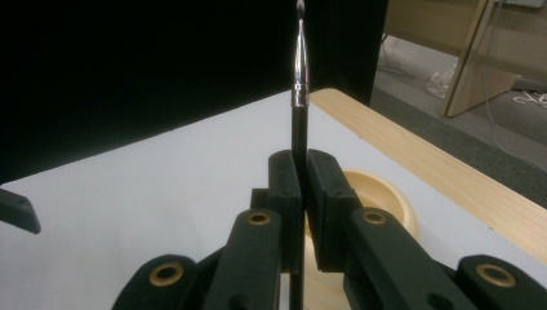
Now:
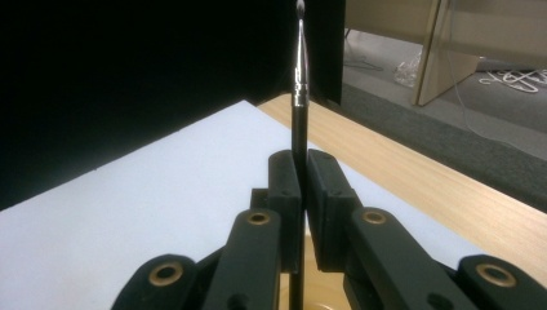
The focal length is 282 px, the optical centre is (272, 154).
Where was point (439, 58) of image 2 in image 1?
[473, 72]
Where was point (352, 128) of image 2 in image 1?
[384, 121]
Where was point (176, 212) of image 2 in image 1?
[241, 166]
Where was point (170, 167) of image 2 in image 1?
[235, 134]
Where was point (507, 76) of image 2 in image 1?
[544, 97]
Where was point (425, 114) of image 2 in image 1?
[452, 125]
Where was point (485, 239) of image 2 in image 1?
[481, 212]
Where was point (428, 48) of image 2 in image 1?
[464, 61]
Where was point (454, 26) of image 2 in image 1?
[493, 42]
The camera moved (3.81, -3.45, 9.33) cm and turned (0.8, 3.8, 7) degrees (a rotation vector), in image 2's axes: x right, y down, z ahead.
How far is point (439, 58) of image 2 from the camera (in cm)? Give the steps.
In image 1: (473, 72)
Lens distortion: small
With the camera's turn undone = (473, 72) rotated by (-0.8, -3.8, -7) degrees = (435, 58)
Disparity in x = 435 − 439 = -4 px, too small to triangulate
Depth ≈ 151.4 cm
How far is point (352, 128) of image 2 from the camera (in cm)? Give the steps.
In image 1: (384, 121)
Lens distortion: small
With the camera's turn undone = (384, 121) rotated by (-0.8, -3.8, -7) degrees = (358, 114)
Disparity in y = 114 − 128 = -14 px
Pixels from centre = 114 − 154 = -40 px
Depth = (focal length × move down − pixels from centre × move ahead) / disparity = (282 × (-3.45) − (-40) × 9.33) / (-14) = (-972.9 − (-373.2)) / (-14) = -599.7 / (-14) = 42.8 cm
